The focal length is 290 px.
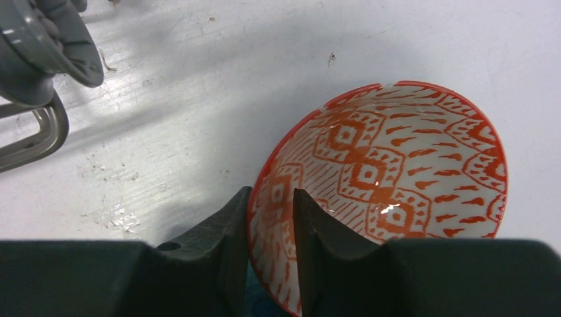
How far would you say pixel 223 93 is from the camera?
0.487 ft

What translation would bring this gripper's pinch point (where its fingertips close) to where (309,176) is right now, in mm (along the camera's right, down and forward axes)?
(20, -8, 9)

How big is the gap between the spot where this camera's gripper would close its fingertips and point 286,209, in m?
0.012

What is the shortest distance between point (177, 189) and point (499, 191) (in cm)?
15.9

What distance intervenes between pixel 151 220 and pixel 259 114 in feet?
0.283

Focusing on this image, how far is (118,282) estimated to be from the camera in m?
0.031

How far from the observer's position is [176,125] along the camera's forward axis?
149 millimetres

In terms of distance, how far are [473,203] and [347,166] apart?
0.063 meters

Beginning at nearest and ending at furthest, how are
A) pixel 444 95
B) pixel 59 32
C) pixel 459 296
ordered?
pixel 459 296 → pixel 59 32 → pixel 444 95

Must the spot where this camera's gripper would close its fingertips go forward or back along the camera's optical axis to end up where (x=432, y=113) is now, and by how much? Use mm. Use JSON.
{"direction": "back", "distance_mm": 24}

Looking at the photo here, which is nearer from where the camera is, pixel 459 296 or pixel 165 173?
pixel 459 296

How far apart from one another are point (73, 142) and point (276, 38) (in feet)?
0.378

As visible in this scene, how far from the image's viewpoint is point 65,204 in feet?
0.500

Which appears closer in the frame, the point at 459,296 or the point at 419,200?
the point at 459,296

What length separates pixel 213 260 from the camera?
0.061 metres

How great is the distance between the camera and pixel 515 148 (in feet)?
0.623

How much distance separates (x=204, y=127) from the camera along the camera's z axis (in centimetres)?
15.2

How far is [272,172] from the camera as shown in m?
0.137

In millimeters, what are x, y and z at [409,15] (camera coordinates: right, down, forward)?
(70, -76, 151)

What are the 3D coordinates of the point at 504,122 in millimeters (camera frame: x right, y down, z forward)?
(145, -23, 182)

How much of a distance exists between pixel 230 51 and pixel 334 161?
79 millimetres

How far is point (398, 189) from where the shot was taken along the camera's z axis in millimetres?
164

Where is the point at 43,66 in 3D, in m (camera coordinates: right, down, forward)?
(-0.048, -0.019, 0.058)

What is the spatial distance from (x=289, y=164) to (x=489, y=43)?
0.447 feet

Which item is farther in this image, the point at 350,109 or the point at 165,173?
the point at 165,173

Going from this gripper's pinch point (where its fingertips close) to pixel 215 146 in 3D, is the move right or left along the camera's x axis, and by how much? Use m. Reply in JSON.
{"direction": "left", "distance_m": 0.031}

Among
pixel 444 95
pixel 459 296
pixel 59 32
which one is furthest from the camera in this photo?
pixel 444 95
